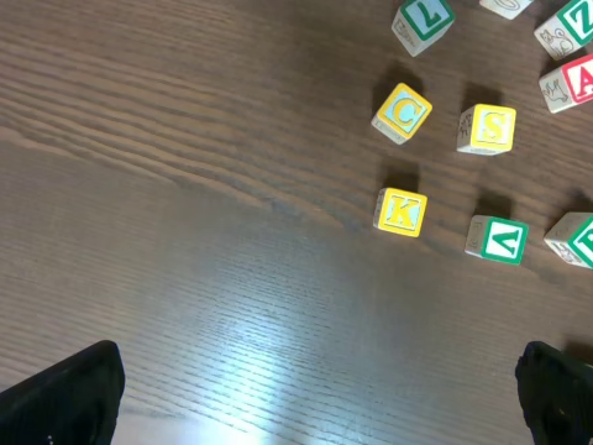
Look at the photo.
Is a leftward sweep from the image centre the one that risks meeting the yellowish cube near x=400, y=210? no
Would choosing the light-wood cube near x=581, y=239 be an error if the request was for whichever of the light-wood cube near x=581, y=239 and the yellowish cube near x=400, y=210 is further right in the image? no
